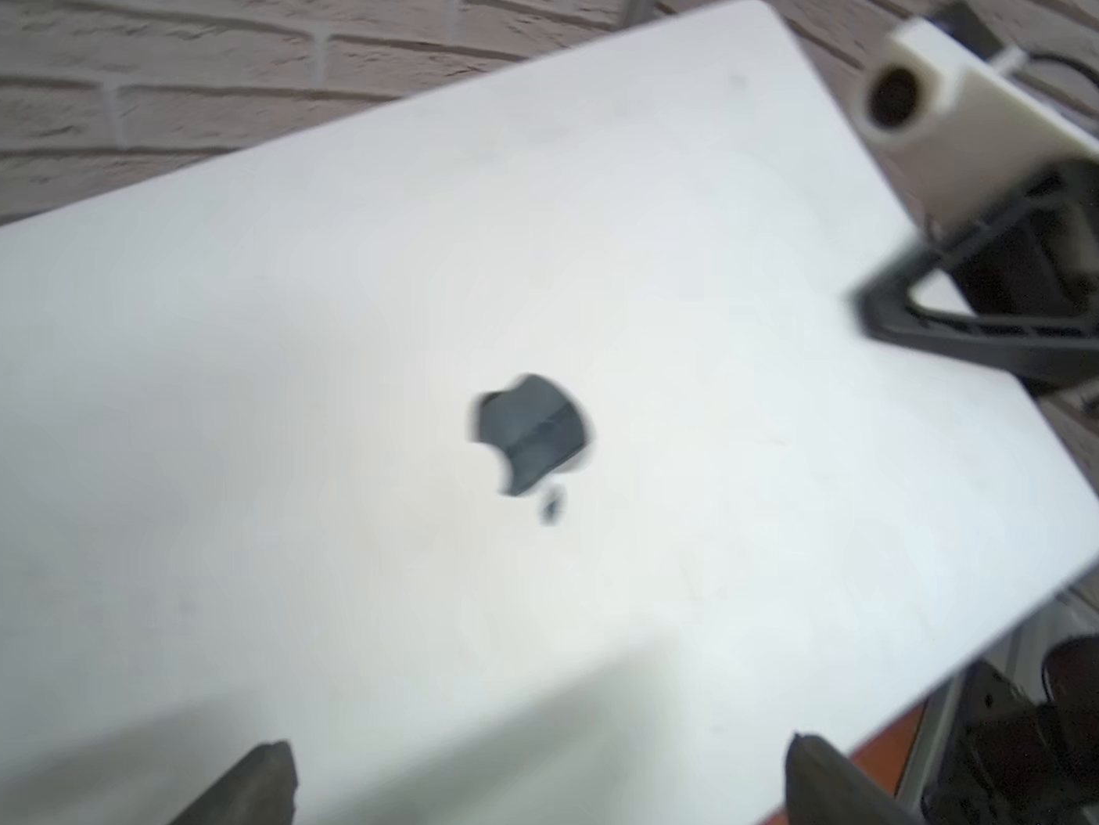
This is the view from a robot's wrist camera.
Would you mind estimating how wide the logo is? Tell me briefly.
2.6cm wide.
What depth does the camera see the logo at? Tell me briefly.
I'd say 15.1cm.
